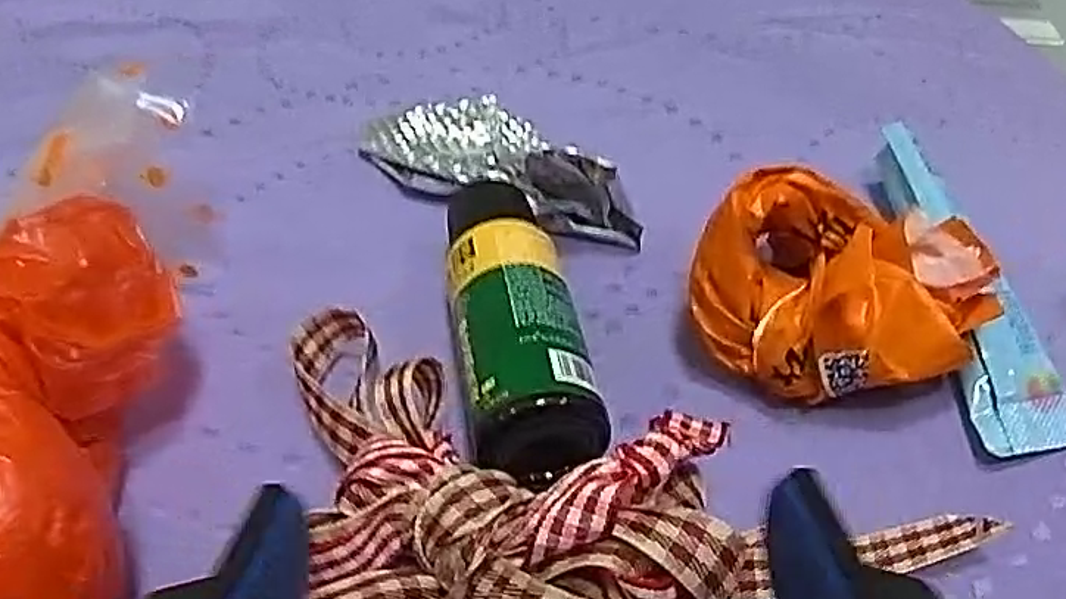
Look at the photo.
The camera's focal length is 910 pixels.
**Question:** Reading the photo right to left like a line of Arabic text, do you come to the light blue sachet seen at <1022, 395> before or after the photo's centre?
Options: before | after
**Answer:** before

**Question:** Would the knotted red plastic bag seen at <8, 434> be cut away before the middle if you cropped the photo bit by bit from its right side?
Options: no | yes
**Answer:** no

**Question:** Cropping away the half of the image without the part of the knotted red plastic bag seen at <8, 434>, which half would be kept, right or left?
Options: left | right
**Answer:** left

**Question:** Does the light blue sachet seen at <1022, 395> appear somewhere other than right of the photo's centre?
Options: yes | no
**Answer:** no

